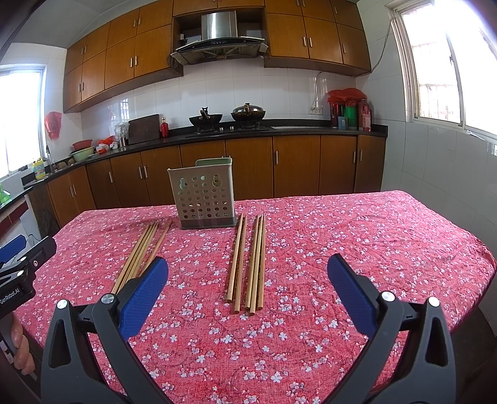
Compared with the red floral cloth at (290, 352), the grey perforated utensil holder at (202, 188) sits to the left in the photo.
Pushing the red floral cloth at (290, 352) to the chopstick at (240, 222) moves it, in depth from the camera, farther
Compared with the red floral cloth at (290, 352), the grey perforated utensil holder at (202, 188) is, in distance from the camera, farther.
